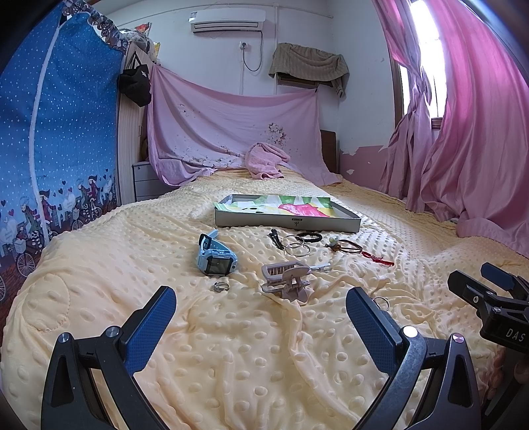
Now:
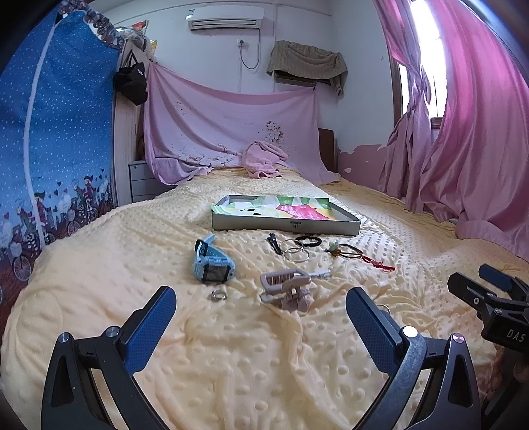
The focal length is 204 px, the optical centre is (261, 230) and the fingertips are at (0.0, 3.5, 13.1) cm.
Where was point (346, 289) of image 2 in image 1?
[345, 281]
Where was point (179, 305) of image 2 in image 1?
[181, 298]
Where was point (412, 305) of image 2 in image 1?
[411, 298]
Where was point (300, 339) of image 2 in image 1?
[300, 327]
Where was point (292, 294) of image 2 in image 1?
[292, 284]
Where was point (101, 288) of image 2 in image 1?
[108, 275]
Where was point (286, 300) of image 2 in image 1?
[286, 290]
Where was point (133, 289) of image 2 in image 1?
[138, 279]
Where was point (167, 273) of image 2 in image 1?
[171, 266]
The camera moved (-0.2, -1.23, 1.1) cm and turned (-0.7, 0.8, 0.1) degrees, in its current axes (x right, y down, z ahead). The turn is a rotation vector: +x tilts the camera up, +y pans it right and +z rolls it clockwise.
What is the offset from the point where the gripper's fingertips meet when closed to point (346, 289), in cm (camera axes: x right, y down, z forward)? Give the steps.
Match in image 1: (345, 281)
Lens distortion: too large to triangulate
Depth ≈ 24.6 cm
Right of the camera ≈ 11.2 cm
Down from the camera ≈ 7.8 cm
From the fingertips = (right, down, depth) − fingertips = (11.2, 7.8, 24.6) − (0.0, 3.5, 13.1) = (11.2, 4.3, 11.5) cm
Between the fingers? no
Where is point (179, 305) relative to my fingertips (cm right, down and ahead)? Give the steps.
Match in image 1: (181, 298)
Lens distortion: too large to triangulate
Depth ≈ 21.7 cm
Right of the camera ≈ -9.8 cm
Down from the camera ≈ 8.9 cm
From the fingertips = (right, down, depth) − fingertips = (-9.8, 8.9, 21.7) − (0.0, 3.5, 13.1) = (-9.8, 5.4, 8.6) cm
Between the fingers? no
